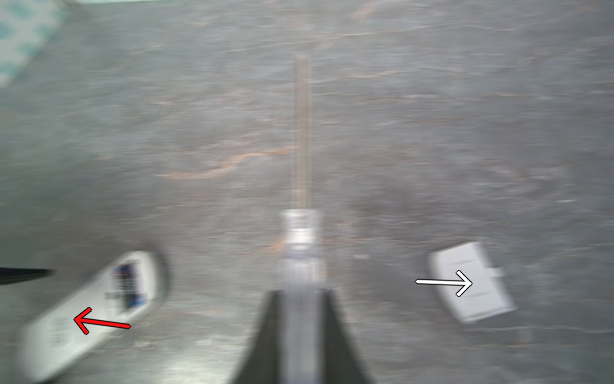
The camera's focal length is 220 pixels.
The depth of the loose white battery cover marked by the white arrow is 0.170 m.
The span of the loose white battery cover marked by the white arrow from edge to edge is 0.049 m.
